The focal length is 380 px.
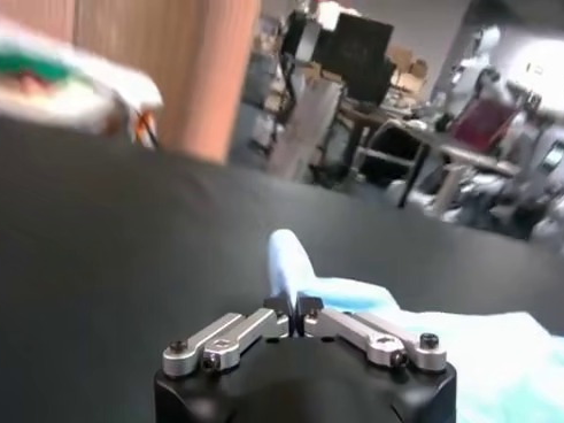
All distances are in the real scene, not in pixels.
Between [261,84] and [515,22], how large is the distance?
3.759 metres

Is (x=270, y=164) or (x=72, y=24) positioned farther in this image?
(x=270, y=164)

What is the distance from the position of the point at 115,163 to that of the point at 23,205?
0.479 feet

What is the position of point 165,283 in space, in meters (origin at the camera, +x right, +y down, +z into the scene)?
(-0.089, 0.055, 0.288)

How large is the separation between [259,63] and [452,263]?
17.712ft

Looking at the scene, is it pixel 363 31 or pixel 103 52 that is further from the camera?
pixel 363 31

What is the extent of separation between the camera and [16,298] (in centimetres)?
23.3

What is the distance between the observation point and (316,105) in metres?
2.523

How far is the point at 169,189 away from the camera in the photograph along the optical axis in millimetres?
437

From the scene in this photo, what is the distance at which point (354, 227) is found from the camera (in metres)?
0.498

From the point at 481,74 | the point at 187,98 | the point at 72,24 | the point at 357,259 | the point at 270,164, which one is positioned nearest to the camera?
the point at 357,259

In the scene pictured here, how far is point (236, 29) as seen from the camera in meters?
1.411

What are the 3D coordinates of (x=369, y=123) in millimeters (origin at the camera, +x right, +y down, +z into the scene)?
(501, -504, 2169)

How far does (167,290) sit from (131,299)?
0.090 feet

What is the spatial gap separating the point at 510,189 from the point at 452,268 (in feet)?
6.175

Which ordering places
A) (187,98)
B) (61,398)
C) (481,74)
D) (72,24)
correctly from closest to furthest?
(61,398)
(72,24)
(187,98)
(481,74)

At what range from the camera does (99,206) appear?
359 millimetres

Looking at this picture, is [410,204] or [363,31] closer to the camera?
[363,31]

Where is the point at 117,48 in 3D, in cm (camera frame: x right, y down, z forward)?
(-68.5, -67.6, 155.2)

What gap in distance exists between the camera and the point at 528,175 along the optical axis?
1.882 metres

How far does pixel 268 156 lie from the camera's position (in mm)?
3406

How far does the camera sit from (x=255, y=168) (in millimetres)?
3211

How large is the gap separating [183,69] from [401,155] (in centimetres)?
283.8
